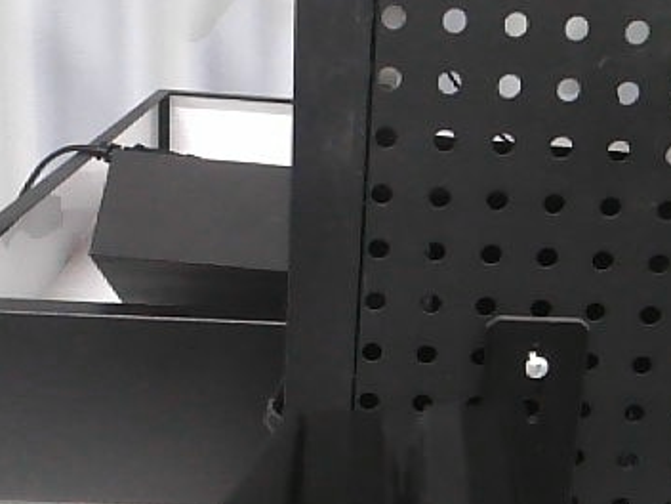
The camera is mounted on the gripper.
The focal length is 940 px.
The spot at x=237, y=104 or the spot at x=48, y=394, which one's closer?
[A] the spot at x=237, y=104
[B] the spot at x=48, y=394
-> [B]
The spot at x=569, y=413 or the spot at x=235, y=306, which one's closer?
[A] the spot at x=235, y=306
[B] the spot at x=569, y=413
-> [B]
The spot at x=513, y=482 or the spot at x=393, y=361, which one's closer?
[A] the spot at x=393, y=361
[B] the spot at x=513, y=482
-> [B]
Looking at this photo, what's the depth of the spot at x=378, y=212?
[A] 612 millimetres
[B] 396 millimetres
[C] 166 millimetres
[D] 256 millimetres
-> [D]
If you stretched a string from the spot at x=513, y=482 straight to the spot at x=569, y=413, how long would it be?
[A] 127 millimetres
[B] 189 millimetres
[C] 281 millimetres
[D] 86 millimetres
-> [B]
